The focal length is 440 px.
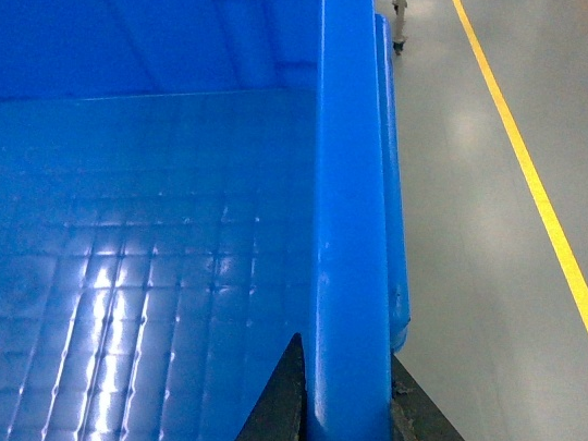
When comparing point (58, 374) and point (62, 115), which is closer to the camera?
point (58, 374)

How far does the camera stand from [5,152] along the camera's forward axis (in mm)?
331

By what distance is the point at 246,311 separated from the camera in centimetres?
25.1

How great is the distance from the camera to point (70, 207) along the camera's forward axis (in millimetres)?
303

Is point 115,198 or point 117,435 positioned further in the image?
point 115,198

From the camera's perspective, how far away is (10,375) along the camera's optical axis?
25.1 centimetres

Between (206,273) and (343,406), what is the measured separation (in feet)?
0.663

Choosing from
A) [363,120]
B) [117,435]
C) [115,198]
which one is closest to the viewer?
[363,120]

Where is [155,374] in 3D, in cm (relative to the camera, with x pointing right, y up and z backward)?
(-7.8, -8.6, -24.0)

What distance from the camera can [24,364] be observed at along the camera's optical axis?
0.254 metres

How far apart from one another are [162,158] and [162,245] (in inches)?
2.66

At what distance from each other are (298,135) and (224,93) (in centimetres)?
7.0

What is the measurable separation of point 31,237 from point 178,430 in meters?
0.169

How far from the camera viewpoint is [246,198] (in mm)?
289

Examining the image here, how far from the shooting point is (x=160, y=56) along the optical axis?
0.303 m

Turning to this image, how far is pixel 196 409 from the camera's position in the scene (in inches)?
8.97

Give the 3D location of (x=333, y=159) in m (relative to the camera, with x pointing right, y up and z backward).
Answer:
(0.009, 0.014, -0.104)

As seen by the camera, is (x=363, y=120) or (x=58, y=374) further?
(x=58, y=374)

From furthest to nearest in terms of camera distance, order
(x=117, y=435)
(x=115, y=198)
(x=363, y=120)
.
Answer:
(x=115, y=198) > (x=117, y=435) > (x=363, y=120)

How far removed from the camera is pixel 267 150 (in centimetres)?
30.2

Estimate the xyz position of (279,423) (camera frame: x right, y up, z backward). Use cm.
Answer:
(-0.2, -3.4, -7.1)

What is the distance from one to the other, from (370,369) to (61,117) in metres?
0.341

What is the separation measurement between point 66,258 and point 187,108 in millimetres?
135
